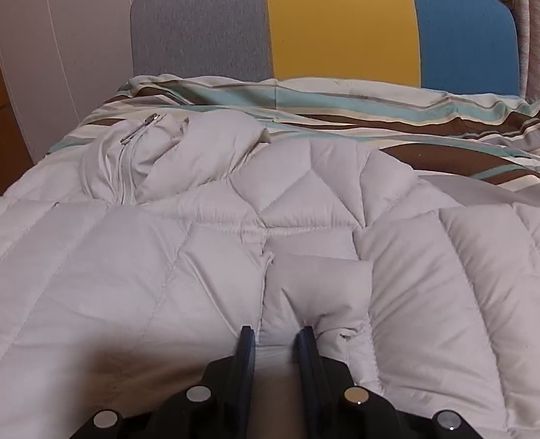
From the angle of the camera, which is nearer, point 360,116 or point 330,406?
point 330,406

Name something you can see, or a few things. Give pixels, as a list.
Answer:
- jacket [77,289]

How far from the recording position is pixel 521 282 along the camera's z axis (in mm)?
93

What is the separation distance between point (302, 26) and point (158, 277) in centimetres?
72.7

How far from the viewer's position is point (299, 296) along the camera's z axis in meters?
0.112

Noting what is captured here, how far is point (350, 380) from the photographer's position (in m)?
0.075

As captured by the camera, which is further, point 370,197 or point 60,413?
point 370,197

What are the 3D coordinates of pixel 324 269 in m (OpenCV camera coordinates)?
(0.022, 0.020, 0.118)

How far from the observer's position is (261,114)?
1.925 feet

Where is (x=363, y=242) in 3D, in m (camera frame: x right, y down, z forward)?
(0.043, 0.010, 0.133)

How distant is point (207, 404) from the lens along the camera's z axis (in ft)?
0.210

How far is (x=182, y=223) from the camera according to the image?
6.24 inches

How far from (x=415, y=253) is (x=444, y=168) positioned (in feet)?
0.527

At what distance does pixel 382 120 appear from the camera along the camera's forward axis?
0.622m

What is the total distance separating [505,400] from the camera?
0.063m

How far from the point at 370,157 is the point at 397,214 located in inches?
2.01

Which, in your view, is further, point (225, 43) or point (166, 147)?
point (225, 43)

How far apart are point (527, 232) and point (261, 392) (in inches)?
5.70
